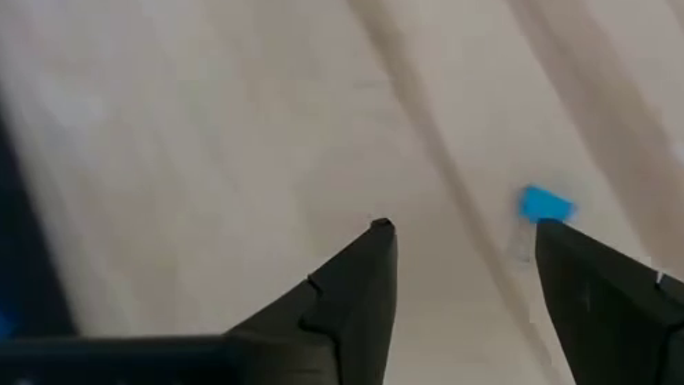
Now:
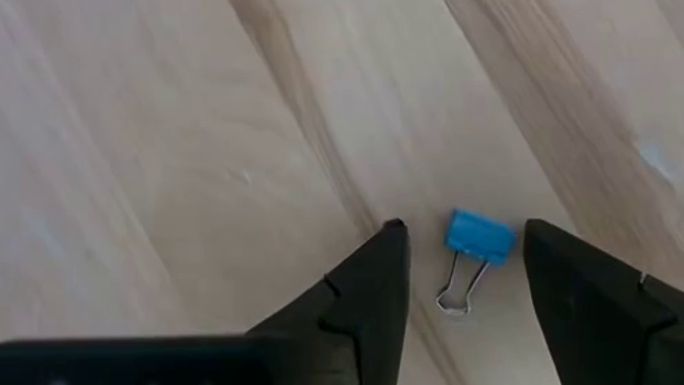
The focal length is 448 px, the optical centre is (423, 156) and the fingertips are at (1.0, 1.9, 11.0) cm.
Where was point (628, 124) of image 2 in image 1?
[660, 128]
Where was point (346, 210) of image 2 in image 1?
[445, 184]
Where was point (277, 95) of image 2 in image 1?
[397, 100]
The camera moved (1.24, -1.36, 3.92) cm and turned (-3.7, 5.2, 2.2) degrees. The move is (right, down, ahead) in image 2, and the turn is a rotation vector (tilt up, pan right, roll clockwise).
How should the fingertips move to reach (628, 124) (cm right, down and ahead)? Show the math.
Same point in image 1: (660, 128)
Lens distortion: small
Corrected for the turn = (660, 128) rotated by (3.7, -5.2, -2.2) degrees = (610, 93)
Parallax in y = 93 - 124 = -31 px
Pixels from centre = 93 - 156 = -63 px
Depth = (focal length * move down - pixels from centre * move ahead) / parallax = (448 * (-1.36) - (-63) * 3.92) / (-31) = (-609.28 - (-246.96)) / (-31) = -362.32 / (-31) = 11.7 cm
Right of the camera = (x - centre x) * depth / focal length = (628 - 423) * 11.7 / 448 = 5.4 cm
Down from the camera = (y - centre y) * depth / focal length = (124 - 156) * 11.7 / 448 = -0.8 cm
Offset = (right, down, depth) - fingertips = (5.4, -0.8, 11.7) - (1.0, 1.9, 11.0) = (4.4, -2.7, 0.7) cm
Is that point where the fingertips would close? no
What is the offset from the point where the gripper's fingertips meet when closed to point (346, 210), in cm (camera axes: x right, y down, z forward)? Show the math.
Same point in image 1: (445, 184)
Lens distortion: small
Corrected for the turn = (445, 184) rotated by (3.7, -5.2, -2.2) degrees = (405, 155)
Parallax in x = 405 - 346 = 59 px
Pixels from centre = 405 - 423 = -18 px
Depth = (focal length * move right - pixels from centre * move ahead) / parallax = (448 * 1.24 - (-18) * 3.92) / 59 = (555.52 - (-70.56)) / 59 = 626.08 / 59 = 10.6 cm
Right of the camera = (x - centre x) * depth / focal length = (346 - 423) * 10.6 / 448 = -1.8 cm
Down from the camera = (y - centre y) * depth / focal length = (210 - 156) * 10.6 / 448 = 1.3 cm
Offset = (right, down, depth) - fingertips = (-1.8, 1.3, 10.6) - (1.0, 1.9, 11.0) = (-2.8, -0.6, -0.4) cm
Is that point where the fingertips would close? maybe
